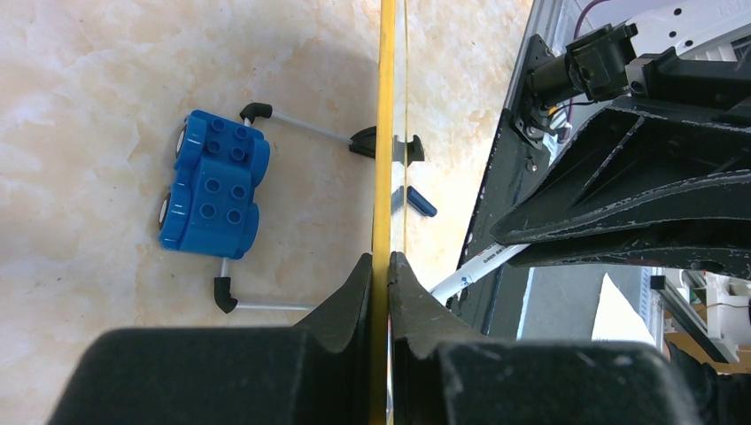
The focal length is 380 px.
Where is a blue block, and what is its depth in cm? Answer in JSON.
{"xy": [210, 217], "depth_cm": 23.1}
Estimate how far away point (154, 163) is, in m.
0.250
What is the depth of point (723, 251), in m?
0.136
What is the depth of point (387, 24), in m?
0.150
